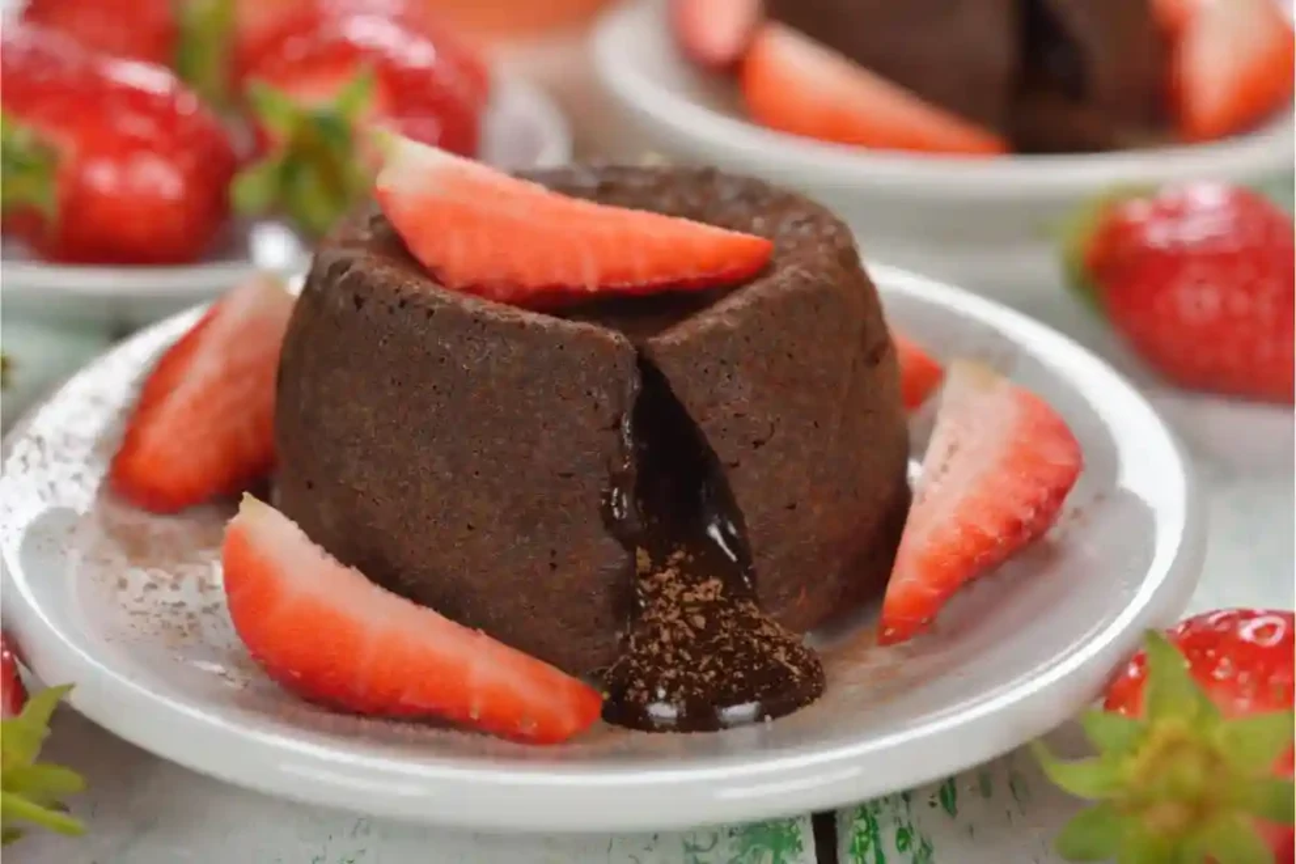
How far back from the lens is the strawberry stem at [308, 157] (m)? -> 0.398 m or so.
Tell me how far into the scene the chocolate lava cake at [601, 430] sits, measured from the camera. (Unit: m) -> 0.286 m or so.
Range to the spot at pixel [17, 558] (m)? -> 0.295 m or so.
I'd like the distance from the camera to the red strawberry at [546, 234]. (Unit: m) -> 0.298 m, roughly.
